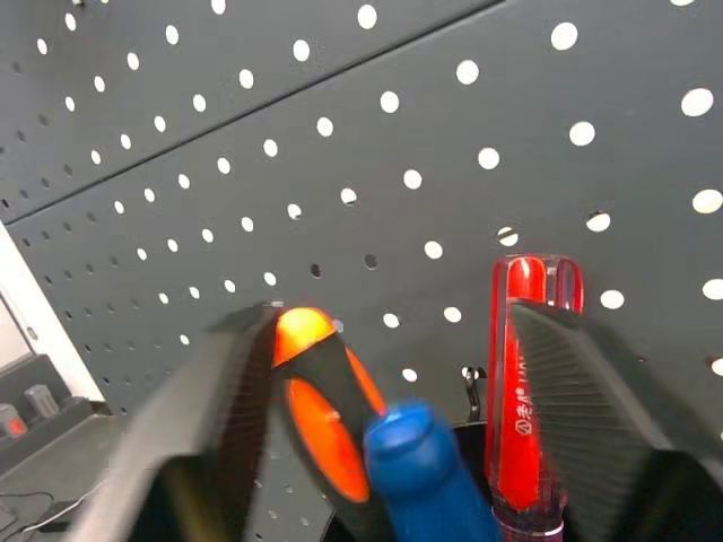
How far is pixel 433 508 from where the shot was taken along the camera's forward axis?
0.308 feet

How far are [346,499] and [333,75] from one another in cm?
15.1

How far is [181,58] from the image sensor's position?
7.84 inches

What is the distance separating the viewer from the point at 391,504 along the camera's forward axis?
9.6 centimetres

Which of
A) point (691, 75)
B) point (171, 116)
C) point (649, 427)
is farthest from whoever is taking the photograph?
point (171, 116)

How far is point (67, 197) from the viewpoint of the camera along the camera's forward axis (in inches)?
10.48

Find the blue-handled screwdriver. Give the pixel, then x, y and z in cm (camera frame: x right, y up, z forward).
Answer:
[424,463], at (1.3, -4.0, 9.2)

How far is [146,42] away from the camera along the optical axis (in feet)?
0.664

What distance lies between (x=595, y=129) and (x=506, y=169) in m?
0.031

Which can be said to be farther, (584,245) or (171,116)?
(171,116)

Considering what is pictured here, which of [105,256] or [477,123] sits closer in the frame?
[477,123]

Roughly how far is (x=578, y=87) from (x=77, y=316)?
1.086 ft

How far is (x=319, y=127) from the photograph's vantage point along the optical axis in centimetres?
18.4

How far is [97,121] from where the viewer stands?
0.760ft

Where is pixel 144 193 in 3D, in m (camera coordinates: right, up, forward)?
(-0.116, 0.043, 0.238)

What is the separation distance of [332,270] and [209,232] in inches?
2.78

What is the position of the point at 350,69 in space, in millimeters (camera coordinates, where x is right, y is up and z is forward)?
(-4, 79, 171)

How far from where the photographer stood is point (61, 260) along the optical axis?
29.3cm
